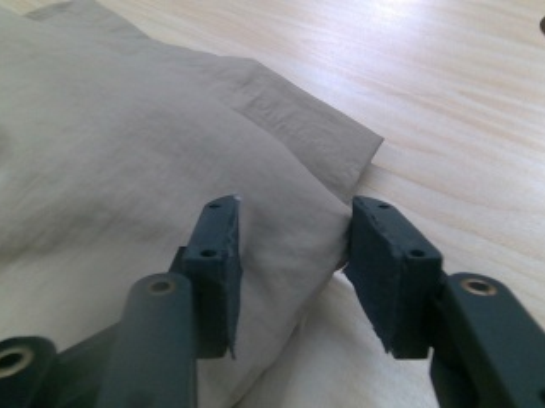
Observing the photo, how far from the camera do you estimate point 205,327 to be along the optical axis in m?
0.074

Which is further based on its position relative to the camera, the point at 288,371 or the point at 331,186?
the point at 331,186

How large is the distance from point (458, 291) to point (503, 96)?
168 millimetres

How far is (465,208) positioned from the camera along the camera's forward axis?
0.155 meters

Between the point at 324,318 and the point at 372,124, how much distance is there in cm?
10.3

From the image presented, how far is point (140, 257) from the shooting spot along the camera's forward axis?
0.111 meters

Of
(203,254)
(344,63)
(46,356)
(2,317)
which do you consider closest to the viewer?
(46,356)

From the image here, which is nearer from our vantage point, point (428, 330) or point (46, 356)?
point (46, 356)

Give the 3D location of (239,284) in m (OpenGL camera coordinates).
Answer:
(-0.008, -0.020, -0.094)

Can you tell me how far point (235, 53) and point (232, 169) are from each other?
138mm

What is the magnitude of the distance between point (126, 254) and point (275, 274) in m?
0.046

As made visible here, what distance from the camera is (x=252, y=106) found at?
180mm

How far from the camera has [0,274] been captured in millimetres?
110

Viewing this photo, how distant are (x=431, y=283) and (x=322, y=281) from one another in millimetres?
33

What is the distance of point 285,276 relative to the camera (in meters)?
0.102

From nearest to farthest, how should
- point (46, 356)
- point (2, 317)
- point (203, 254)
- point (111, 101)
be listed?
1. point (46, 356)
2. point (203, 254)
3. point (2, 317)
4. point (111, 101)

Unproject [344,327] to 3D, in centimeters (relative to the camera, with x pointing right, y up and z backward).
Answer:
(2.5, -4.3, -13.0)

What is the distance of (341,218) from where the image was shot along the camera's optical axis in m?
0.106

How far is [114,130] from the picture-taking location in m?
0.135

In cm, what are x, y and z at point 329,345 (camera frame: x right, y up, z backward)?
(1.9, -4.9, -12.7)

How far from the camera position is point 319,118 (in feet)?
0.576
